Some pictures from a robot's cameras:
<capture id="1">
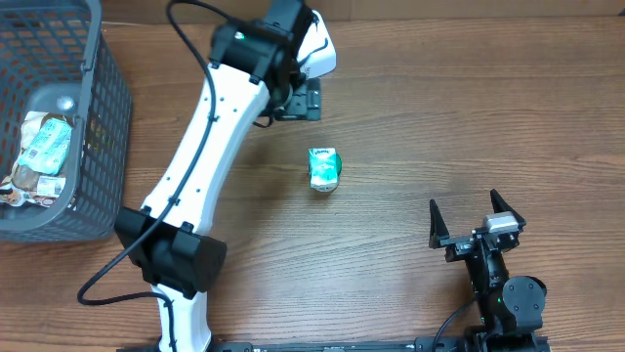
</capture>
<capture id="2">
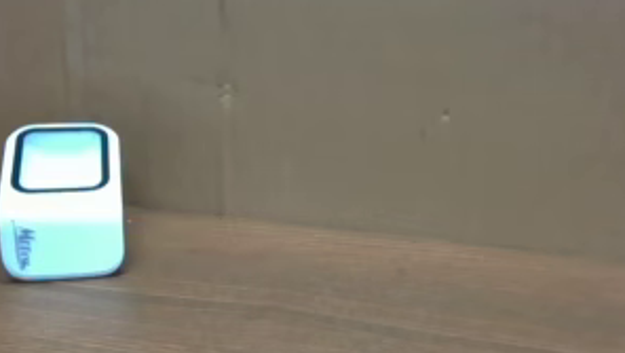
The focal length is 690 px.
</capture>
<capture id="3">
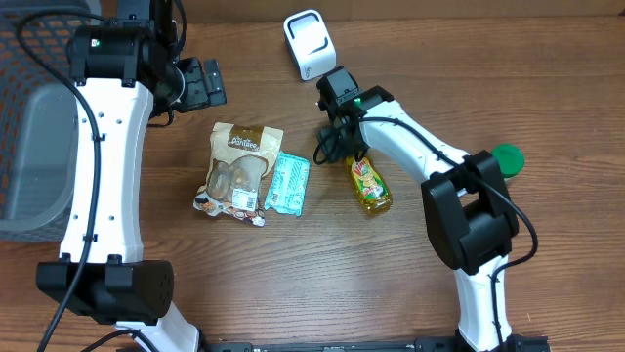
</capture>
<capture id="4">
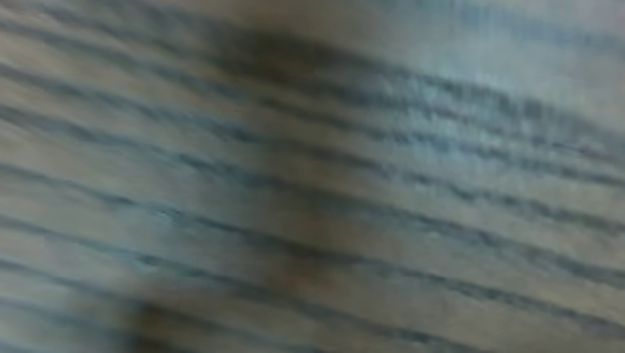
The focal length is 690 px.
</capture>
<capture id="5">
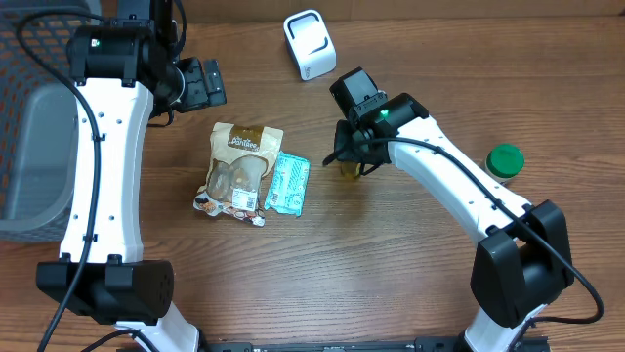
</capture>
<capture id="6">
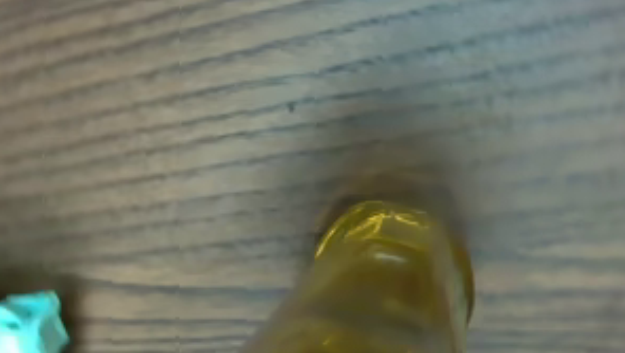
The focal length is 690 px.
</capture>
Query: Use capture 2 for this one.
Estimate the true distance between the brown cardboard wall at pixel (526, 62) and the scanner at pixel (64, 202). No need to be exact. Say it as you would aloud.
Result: thirty-eight centimetres
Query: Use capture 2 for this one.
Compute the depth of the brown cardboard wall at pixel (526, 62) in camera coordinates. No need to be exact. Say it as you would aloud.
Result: fifty-seven centimetres
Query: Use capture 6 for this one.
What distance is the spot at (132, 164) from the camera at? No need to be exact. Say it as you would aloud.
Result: twenty-one centimetres
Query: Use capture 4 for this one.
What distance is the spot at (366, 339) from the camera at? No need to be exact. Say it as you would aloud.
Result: eleven centimetres
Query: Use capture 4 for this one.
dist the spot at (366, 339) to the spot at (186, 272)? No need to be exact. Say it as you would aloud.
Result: three centimetres
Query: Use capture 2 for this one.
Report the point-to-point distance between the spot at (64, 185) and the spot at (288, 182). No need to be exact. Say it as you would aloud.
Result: twenty centimetres
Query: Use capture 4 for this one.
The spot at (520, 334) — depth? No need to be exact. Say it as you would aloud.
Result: eleven centimetres
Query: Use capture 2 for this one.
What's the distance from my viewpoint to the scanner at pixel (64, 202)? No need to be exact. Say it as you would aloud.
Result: fifty-one centimetres
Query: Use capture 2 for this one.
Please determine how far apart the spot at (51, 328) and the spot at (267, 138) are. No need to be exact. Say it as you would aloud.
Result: twenty-six centimetres
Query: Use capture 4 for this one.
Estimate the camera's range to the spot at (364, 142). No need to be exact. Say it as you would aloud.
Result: eleven centimetres
